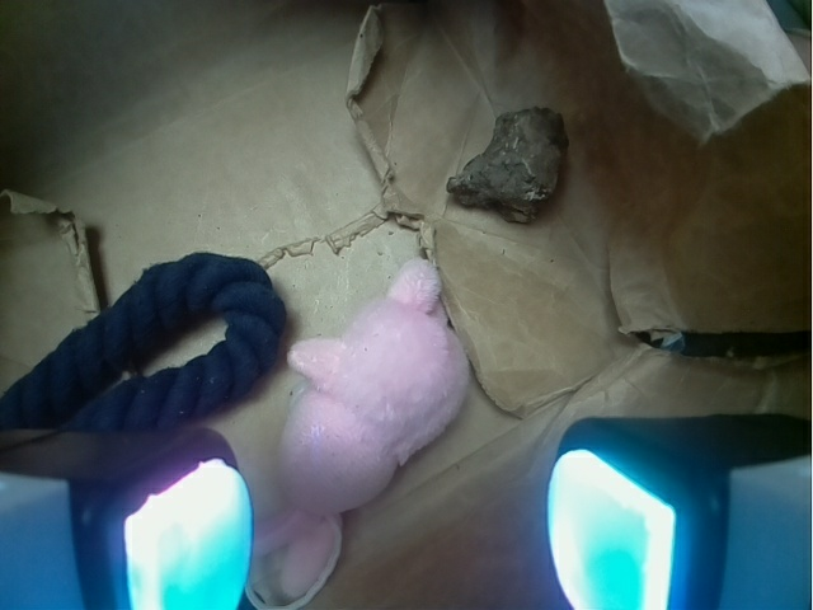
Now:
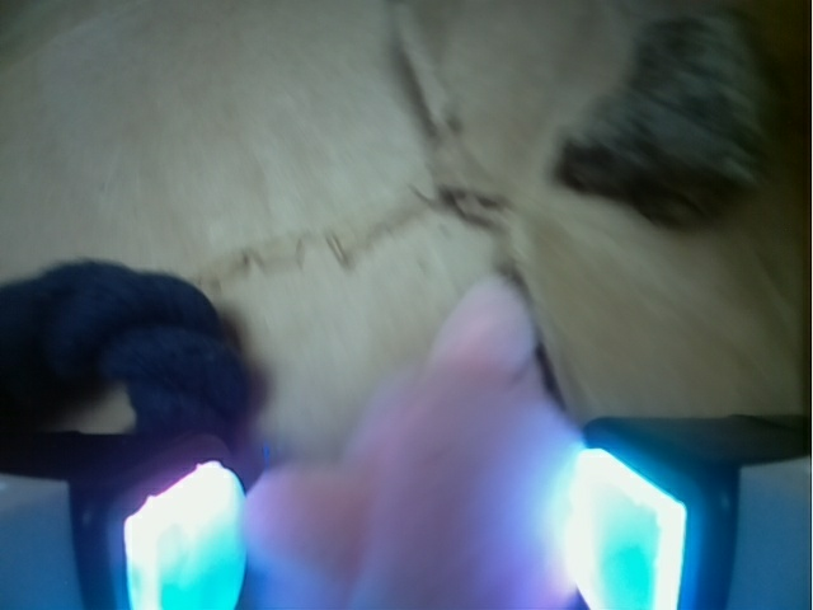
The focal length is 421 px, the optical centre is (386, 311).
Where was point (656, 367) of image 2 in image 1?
[507, 302]
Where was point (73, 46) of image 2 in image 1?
[173, 133]
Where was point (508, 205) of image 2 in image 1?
[424, 219]
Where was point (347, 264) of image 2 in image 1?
[339, 255]
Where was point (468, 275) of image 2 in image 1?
[404, 257]
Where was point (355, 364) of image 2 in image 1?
[344, 306]
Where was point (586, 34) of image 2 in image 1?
[468, 119]
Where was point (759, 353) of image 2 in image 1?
[575, 294]
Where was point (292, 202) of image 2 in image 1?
[307, 222]
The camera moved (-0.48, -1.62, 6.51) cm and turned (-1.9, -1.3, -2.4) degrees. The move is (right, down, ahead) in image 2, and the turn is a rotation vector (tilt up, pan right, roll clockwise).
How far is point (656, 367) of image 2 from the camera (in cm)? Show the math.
Same point in image 1: (507, 302)
Lens distortion: too large to triangulate
Depth: about 7.4 cm
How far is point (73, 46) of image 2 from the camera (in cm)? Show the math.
Same point in image 1: (173, 133)
Lens distortion: too large to triangulate
Depth: about 7.7 cm
